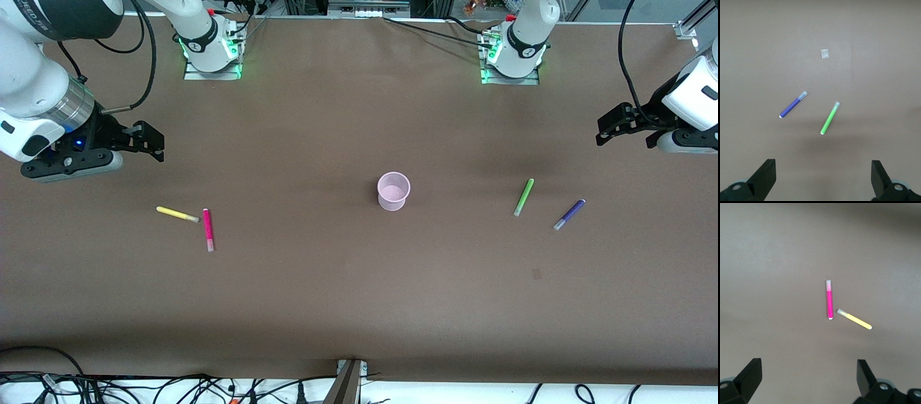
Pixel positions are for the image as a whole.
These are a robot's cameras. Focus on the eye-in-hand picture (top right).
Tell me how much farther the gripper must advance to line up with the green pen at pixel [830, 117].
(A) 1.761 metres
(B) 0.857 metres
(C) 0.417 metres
(C)
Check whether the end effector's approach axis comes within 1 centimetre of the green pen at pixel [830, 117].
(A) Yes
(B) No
(B)
